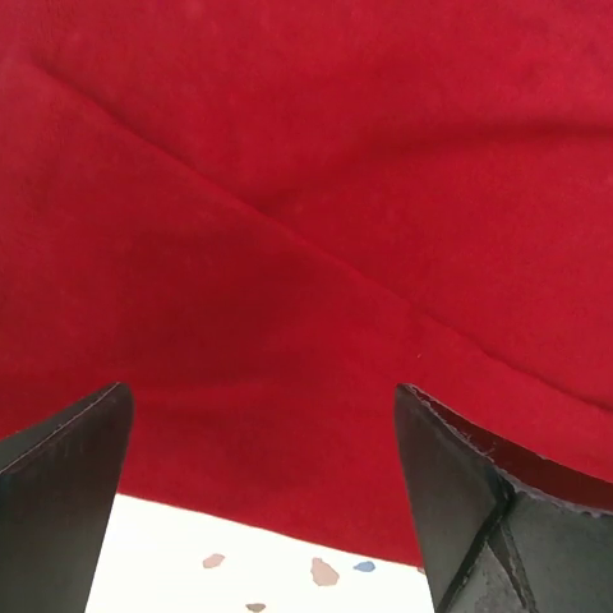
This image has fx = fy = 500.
- What is the current distance between the fingertips and the crimson cloth at (261, 211), in metres?
- 0.076 m
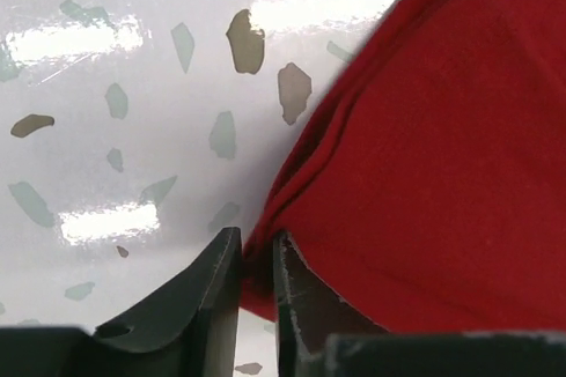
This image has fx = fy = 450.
- What is the current distance between the fingertips and the crimson cloth at (456, 187), in metres?
- 0.081 m
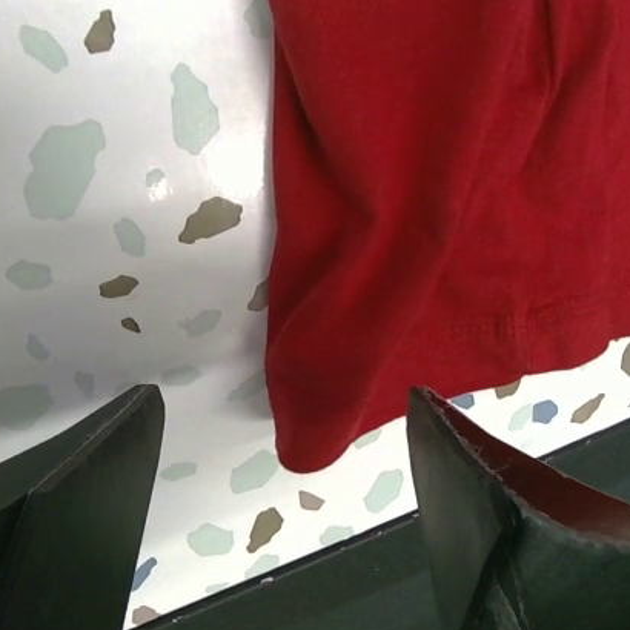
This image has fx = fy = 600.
- What is the current distance between the fingertips and the crimson cloth at (537, 122), in metres?
- 0.116 m
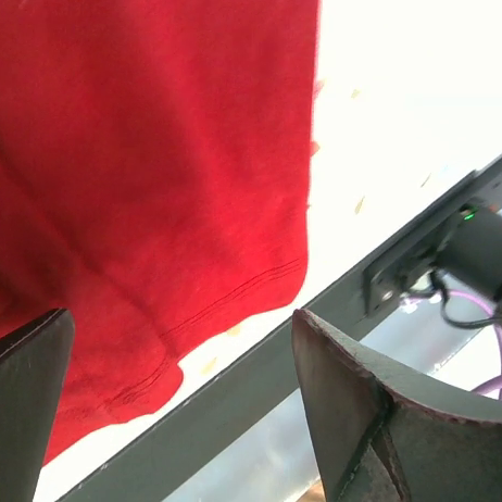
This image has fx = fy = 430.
- What is the current distance between the fingertips and the crimson cloth at (89, 146), in metres?
- 0.064 m
